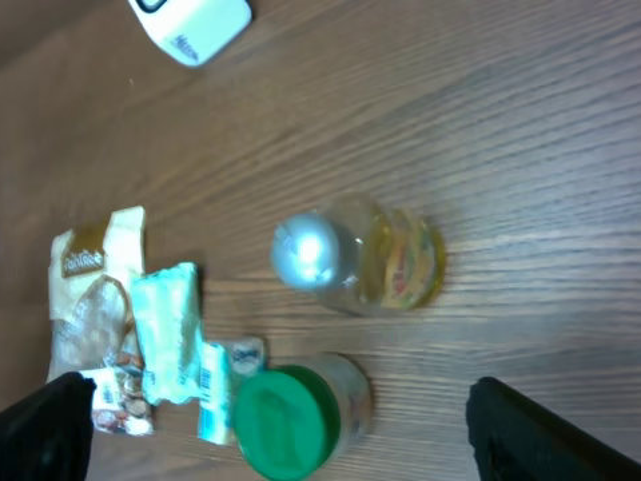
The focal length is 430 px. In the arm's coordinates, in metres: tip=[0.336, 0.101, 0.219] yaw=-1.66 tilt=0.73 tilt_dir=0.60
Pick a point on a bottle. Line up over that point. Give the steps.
Bottle: at (358, 254)
Going straight down, the gripper lands at: (459, 324)
Error right in the picture ≈ -0.017 m
Error up in the picture ≈ 0.038 m
Picture right, in the arm's axes = (cos(yaw), sin(yaw)) = (cos(-1.66), sin(-1.66)) = (-0.089, -0.996)
Picture up, in the arm's axes = (-sin(yaw), cos(yaw)) = (0.996, -0.089)
Move = error right × picture right + error up × picture up = -0.017 × (-0.089, -0.996) + 0.038 × (0.996, -0.089) = (0.039, 0.014) m
Target = tip + move = (0.336, 0.101) + (0.039, 0.014) = (0.375, 0.115) m
Distance to move = √(0.039² + 0.014²) = 0.041 m
Lined up already (within 0.02 m)? 0.041 ≥ 0.02, so no
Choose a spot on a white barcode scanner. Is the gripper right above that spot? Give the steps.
White barcode scanner: at (190, 26)
Going straight down, the gripper lands at: (459, 324)
Error right in the picture ≈ -0.217 m
Error up in the picture ≈ 0.260 m
Picture right, in the arm's axes = (cos(yaw), sin(yaw)) = (cos(-1.66), sin(-1.66)) = (-0.089, -0.996)
Picture up, in the arm's axes = (-sin(yaw), cos(yaw)) = (0.996, -0.089)
Move = error right × picture right + error up × picture up = -0.217 × (-0.089, -0.996) + 0.260 × (0.996, -0.089) = (0.278, 0.193) m
Target = tip + move = (0.336, 0.101) + (0.278, 0.193) = (0.614, 0.294) m
Distance to move = √(0.278² + 0.193²) = 0.338 m
Lined up (within 0.02 m)? 0.338 ≥ 0.02, so no
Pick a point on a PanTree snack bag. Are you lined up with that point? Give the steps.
PanTree snack bag: at (98, 251)
Going straight down, the gripper lands at: (459, 324)
Error right in the picture ≈ -0.360 m
Error up in the picture ≈ 0.059 m
Picture right, in the arm's axes = (cos(yaw), sin(yaw)) = (cos(-1.66), sin(-1.66)) = (-0.089, -0.996)
Picture up, in the arm's axes = (-sin(yaw), cos(yaw)) = (0.996, -0.089)
Move = error right × picture right + error up × picture up = -0.360 × (-0.089, -0.996) + 0.059 × (0.996, -0.089) = (0.091, 0.353) m
Target = tip + move = (0.336, 0.101) + (0.091, 0.353) = (0.427, 0.454) m
Distance to move = √(0.091² + 0.353²) = 0.365 m
Lined up (within 0.02 m)? 0.365 ≥ 0.02, so no
